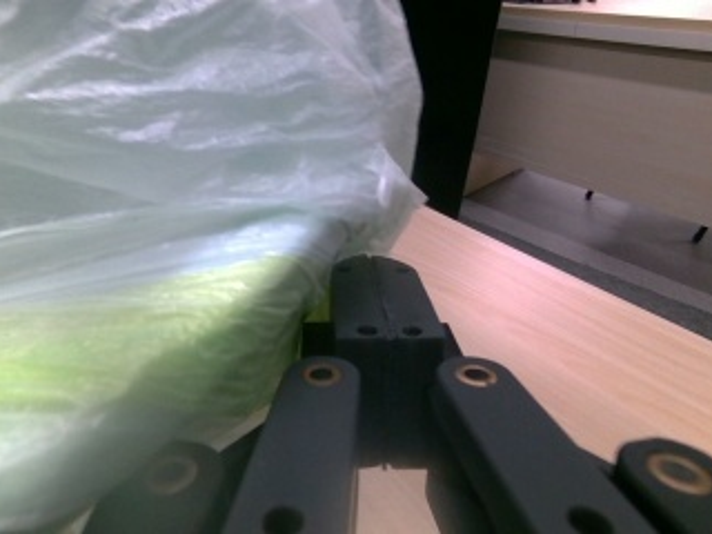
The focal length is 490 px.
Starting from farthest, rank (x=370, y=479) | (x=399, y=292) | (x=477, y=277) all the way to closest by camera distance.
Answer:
1. (x=477, y=277)
2. (x=370, y=479)
3. (x=399, y=292)

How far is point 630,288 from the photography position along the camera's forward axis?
152.0 cm

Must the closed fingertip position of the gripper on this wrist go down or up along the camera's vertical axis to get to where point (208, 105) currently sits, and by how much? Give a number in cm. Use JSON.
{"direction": "up", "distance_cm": 5.5}

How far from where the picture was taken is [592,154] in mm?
1510

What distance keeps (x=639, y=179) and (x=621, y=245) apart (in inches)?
13.56

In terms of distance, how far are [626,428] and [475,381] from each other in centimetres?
33.5

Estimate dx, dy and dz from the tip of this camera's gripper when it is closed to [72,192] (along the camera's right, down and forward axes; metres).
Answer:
(-0.073, -0.025, 0.004)

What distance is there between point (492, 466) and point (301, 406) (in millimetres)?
24

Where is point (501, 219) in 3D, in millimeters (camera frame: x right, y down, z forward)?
(553, -183, 1883)

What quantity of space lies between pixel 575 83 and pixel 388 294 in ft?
5.27

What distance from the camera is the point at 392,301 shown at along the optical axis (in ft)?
0.31

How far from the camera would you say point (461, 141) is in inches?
56.63

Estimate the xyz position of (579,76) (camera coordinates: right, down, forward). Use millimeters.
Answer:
(650, -556, 1445)

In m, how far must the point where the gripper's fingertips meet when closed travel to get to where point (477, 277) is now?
0.40

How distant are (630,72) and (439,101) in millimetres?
507

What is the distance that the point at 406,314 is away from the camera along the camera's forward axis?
0.291ft

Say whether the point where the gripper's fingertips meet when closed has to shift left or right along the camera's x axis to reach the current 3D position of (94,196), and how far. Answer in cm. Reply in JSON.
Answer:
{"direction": "left", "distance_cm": 6.7}

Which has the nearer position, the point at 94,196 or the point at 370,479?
the point at 94,196

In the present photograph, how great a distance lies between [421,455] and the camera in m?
0.08

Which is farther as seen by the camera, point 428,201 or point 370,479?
point 428,201

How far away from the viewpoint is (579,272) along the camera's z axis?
1587mm

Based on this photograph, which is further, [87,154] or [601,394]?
[601,394]

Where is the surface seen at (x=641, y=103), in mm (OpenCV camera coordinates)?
(774, -445, 1354)

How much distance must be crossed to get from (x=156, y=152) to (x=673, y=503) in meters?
0.13

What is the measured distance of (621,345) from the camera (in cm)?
41.2

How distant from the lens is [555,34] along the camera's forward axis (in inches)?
56.73

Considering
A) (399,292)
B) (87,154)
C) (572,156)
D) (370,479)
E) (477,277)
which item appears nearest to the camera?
(399,292)
